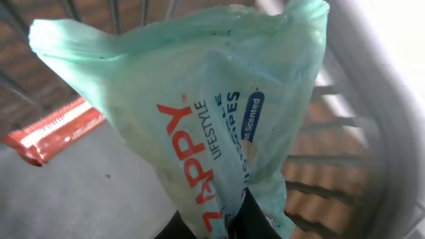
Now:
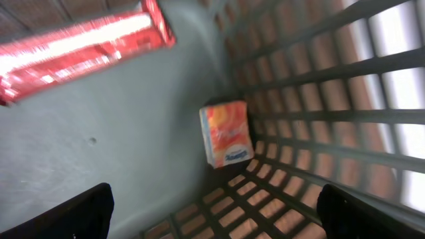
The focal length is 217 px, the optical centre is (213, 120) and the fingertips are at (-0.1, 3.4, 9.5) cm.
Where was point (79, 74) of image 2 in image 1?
[88, 130]
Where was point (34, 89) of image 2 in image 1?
[58, 149]
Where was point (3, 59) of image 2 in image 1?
[35, 133]
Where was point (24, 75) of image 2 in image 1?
[50, 140]
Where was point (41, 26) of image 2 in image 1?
[56, 104]
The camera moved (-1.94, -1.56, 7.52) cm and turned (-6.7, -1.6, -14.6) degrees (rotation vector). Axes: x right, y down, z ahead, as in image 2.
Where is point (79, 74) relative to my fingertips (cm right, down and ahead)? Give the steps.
Match in image 1: (88, 130)
Lens distortion: small
With the camera's turn undone = (88, 130) rotated by (6.7, 1.6, 14.6) degrees = (99, 74)
Parallax in x = 99 − 79 = 20 px
Pixels from centre = 99 − 213 = -114 px
Depth = (focal length × move right − pixels from centre × move ahead) / parallax = (217 × (-1.94) − (-114) × 7.52) / 20 = (-420.98 − (-857.28)) / 20 = 436.3 / 20 = 21.8 cm
Right of the camera ≈ -13.7 cm
Down from the camera ≈ -4.7 cm
From the fingertips = (right, down, depth) − fingertips = (-13.7, -4.7, 21.8) − (-0.1, 3.4, 9.5) = (-13.6, -8.1, 12.3) cm
Would the fingertips close on that exact spot? no
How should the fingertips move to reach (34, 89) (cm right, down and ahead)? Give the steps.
Match in image 1: (58, 149)
Lens distortion: small
With the camera's turn undone = (58, 149) rotated by (6.7, 1.6, 14.6) degrees = (68, 85)
Parallax in x = 68 − 34 = 34 px
Pixels from centre = 68 − 213 = -145 px
Depth = (focal length × move right − pixels from centre × move ahead) / parallax = (217 × (-1.94) − (-145) × 7.52) / 34 = (-420.98 − (-1090.4)) / 34 = 669.42 / 34 = 19.7 cm
Right of the camera ≈ -16.5 cm
Down from the camera ≈ -2.9 cm
From the fingertips = (right, down, depth) − fingertips = (-16.5, -2.9, 19.7) − (-0.1, 3.4, 9.5) = (-16.4, -6.3, 10.2) cm
Would the fingertips close on that exact spot? no
